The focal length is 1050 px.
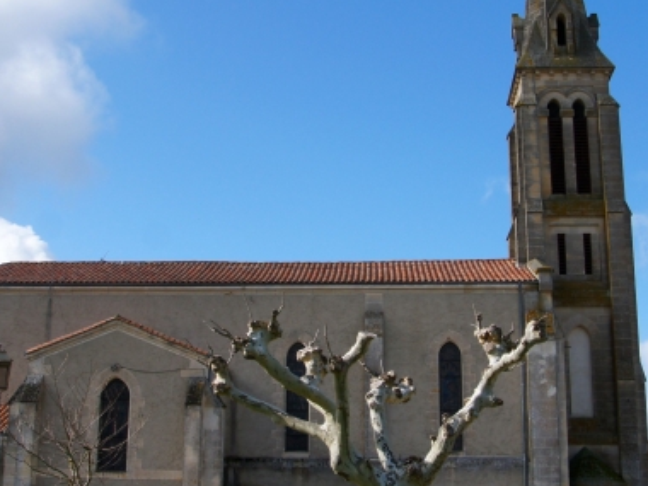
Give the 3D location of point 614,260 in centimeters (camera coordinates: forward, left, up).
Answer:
(3758, -1031, -60)

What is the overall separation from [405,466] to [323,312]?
16.4m

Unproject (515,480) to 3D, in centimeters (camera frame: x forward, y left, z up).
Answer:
(3332, -600, -741)

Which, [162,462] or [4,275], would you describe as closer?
[162,462]

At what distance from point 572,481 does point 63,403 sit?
16.5 metres

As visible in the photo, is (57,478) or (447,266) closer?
(57,478)

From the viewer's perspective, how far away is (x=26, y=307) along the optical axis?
35234 mm

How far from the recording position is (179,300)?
35.2 m

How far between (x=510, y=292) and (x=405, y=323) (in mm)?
3627

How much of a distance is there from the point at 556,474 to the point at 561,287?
739cm

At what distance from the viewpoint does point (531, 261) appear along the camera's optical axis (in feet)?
120

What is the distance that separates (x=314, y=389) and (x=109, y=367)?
13.5 m

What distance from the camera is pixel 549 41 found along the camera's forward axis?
135 ft

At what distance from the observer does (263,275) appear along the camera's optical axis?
35621 mm

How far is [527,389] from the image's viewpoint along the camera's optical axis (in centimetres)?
3377

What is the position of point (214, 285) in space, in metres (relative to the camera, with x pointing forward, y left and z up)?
(34.88, 3.65, -1.41)

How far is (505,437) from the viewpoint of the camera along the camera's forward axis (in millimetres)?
33681

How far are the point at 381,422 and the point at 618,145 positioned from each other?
75.7 ft

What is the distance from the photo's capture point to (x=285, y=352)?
34.8m

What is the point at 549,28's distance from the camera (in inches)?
1626

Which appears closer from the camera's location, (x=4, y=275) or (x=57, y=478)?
(x=57, y=478)
